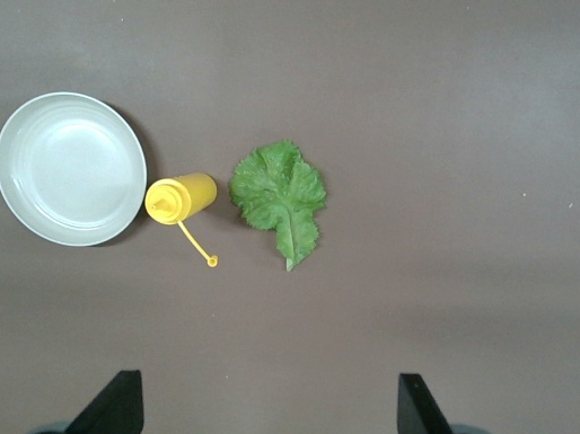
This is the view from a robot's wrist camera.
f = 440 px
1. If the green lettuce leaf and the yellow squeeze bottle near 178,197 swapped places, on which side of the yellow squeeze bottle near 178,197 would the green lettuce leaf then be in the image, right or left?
Left.
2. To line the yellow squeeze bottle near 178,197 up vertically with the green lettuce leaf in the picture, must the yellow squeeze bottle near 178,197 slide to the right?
Yes.
